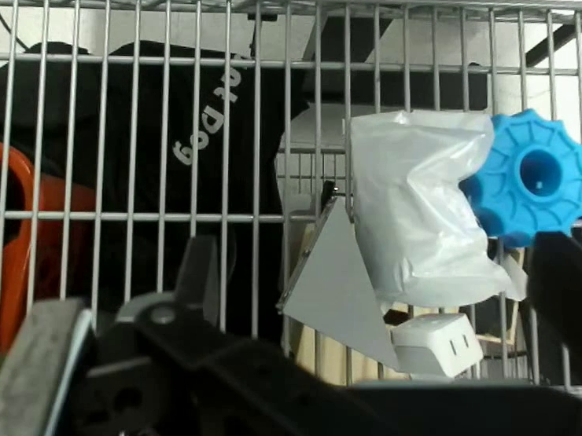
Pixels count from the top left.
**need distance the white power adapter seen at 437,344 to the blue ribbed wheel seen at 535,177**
121 mm

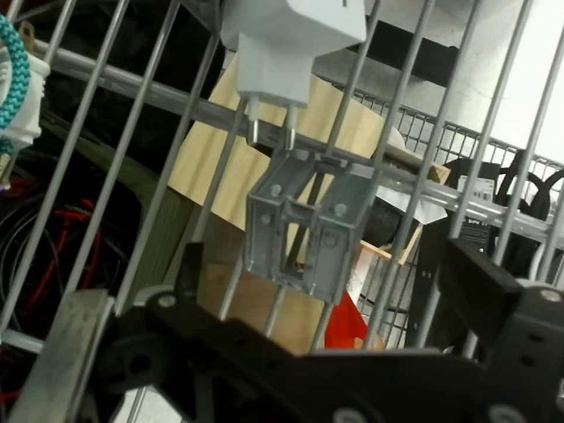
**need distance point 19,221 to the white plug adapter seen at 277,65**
244 mm

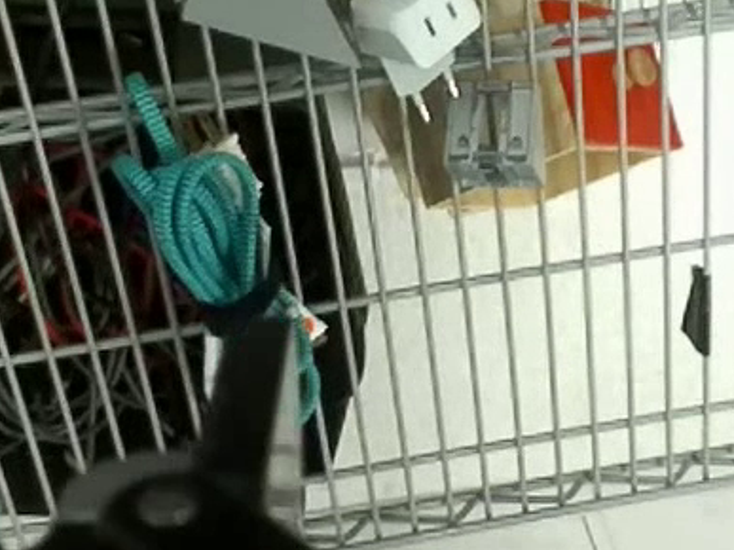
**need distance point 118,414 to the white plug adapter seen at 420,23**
289 mm

